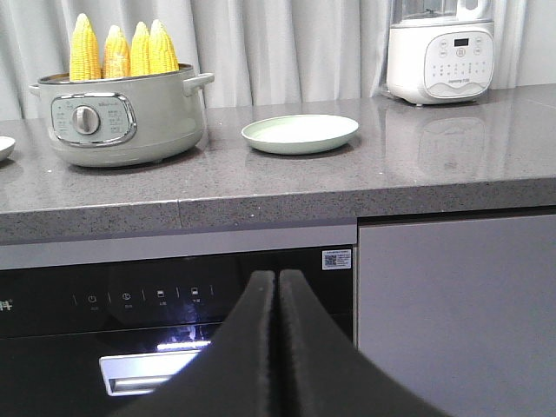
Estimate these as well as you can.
depth reading for pixel (148,140) - 64 centimetres
range to pixel (440,291) - 61 centimetres
range to pixel (155,119) - 64 centimetres
